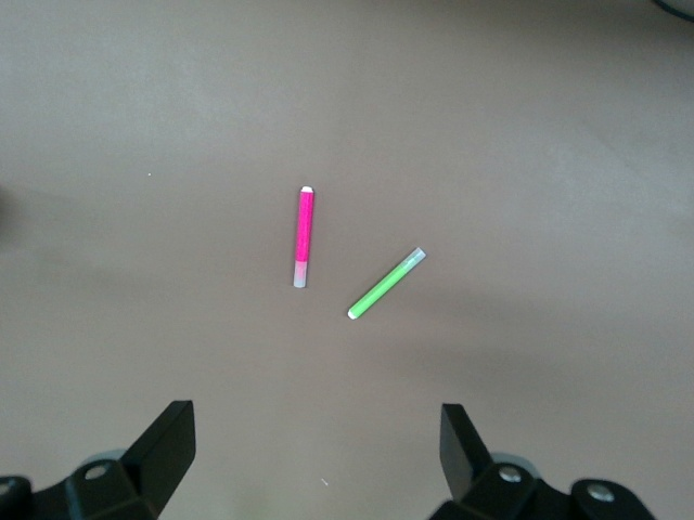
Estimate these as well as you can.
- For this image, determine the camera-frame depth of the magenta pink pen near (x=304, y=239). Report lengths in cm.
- I'd say 54.6 cm.
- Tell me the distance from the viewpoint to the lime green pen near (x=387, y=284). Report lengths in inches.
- The depth is 22.0 in.
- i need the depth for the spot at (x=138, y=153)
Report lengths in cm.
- Approximately 53.4 cm.
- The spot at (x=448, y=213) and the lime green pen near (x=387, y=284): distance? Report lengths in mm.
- Somewhere around 123 mm.
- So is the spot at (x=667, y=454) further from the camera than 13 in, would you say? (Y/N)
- Y
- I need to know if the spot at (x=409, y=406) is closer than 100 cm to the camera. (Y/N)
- Y
